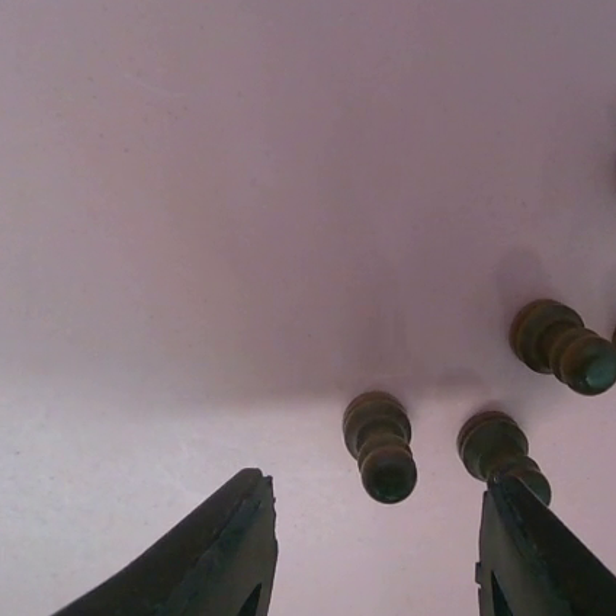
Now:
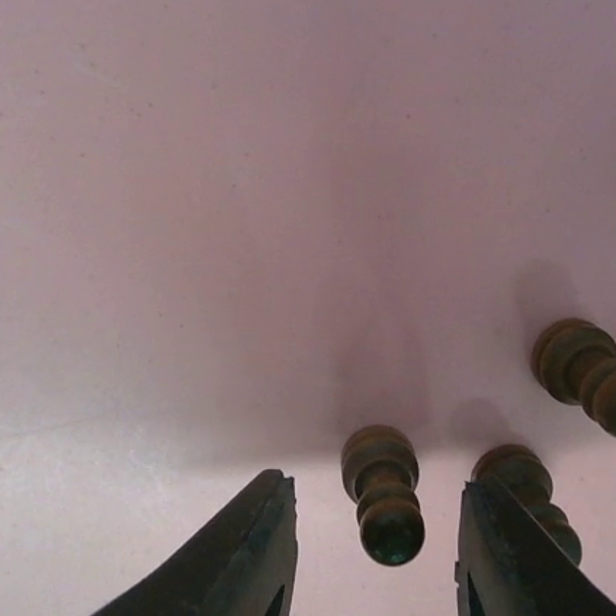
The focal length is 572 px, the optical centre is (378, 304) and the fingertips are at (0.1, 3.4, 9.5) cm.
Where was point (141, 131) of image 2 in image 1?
[177, 131]
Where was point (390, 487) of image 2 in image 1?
[387, 439]
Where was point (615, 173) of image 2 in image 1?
[581, 174]
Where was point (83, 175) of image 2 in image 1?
[127, 167]
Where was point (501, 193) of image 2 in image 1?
[484, 190]
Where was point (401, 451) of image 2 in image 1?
[396, 412]
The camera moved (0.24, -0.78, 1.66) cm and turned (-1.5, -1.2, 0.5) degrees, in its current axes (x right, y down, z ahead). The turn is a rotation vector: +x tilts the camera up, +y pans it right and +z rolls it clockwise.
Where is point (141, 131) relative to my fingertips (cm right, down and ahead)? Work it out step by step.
In image 1: (177, 131)
Lens distortion: small
Corrected for the turn = (177, 131) rotated by (1.5, 1.2, -0.5) degrees = (187, 118)
Disparity in x = 187 - 141 = 46 px
Pixels from centre = 187 - 378 = -191 px
Depth = (focal length * move right - pixels from centre * move ahead) / disparity = (572 * 0.24 - (-191) * 1.66) / 46 = (137.28 - (-317.06)) / 46 = 454.34 / 46 = 9.9 cm
Right of the camera = (x - centre x) * depth / focal length = (141 - 378) * 9.9 / 572 = -4.1 cm
Down from the camera = (y - centre y) * depth / focal length = (131 - 304) * 9.9 / 572 = -3.0 cm
Offset = (right, down, depth) - fingertips = (-4.1, -3.0, 9.9) - (0.1, 3.4, 9.5) = (-4.2, -6.4, 0.4) cm
Would closing now pinch that exact spot? no
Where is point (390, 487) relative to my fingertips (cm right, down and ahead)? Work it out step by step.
In image 1: (387, 439)
Lens distortion: small
Corrected for the turn = (387, 439) rotated by (1.5, 1.2, -0.5) degrees = (400, 423)
Disparity in y = 423 - 487 = -64 px
Pixels from centre = 423 - 304 = 119 px
Depth = (focal length * move down - pixels from centre * move ahead) / disparity = (572 * (-0.78) - 119 * 1.66) / (-64) = (-446.16 - 197.54) / (-64) = -643.7 / (-64) = 10.1 cm
Right of the camera = (x - centre x) * depth / focal length = (390 - 378) * 10.1 / 572 = 0.2 cm
Down from the camera = (y - centre y) * depth / focal length = (487 - 304) * 10.1 / 572 = 3.2 cm
Offset = (right, down, depth) - fingertips = (0.2, 3.2, 10.1) - (0.1, 3.4, 9.5) = (0.1, -0.2, 0.6) cm
Would closing now pinch that exact spot? maybe
